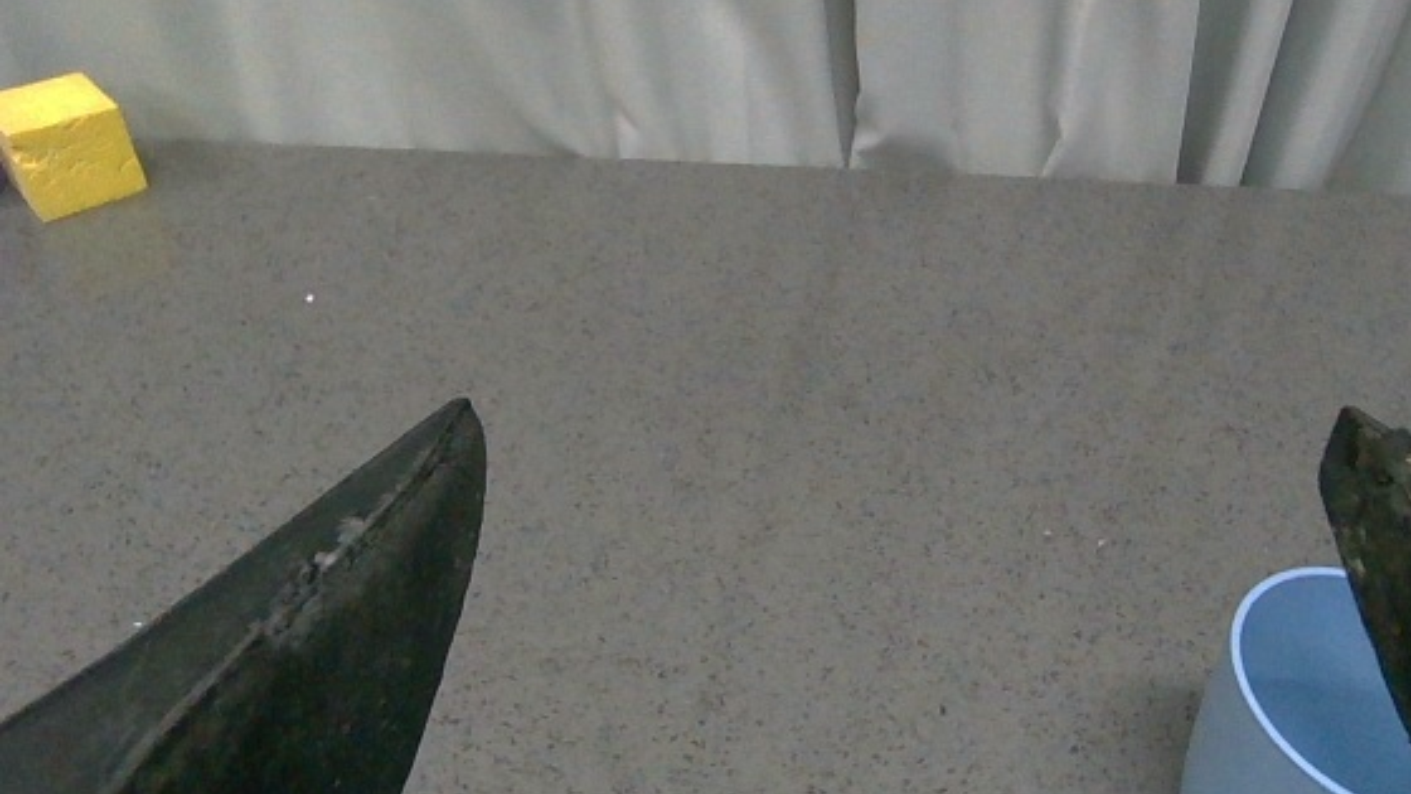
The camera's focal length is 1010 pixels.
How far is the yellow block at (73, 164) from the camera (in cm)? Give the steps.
True size ≈ 8.1 cm
Edges: (45, 82), (89, 211)
Size in the image = √((89 - 45)² + (211 - 82)²) = 136 px
Distance from the camera = focal length · true size / size in the image = 1010 · 8.1 / 136 = 60.2 cm
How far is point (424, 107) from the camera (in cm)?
66.9
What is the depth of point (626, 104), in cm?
66.2
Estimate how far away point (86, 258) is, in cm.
56.5
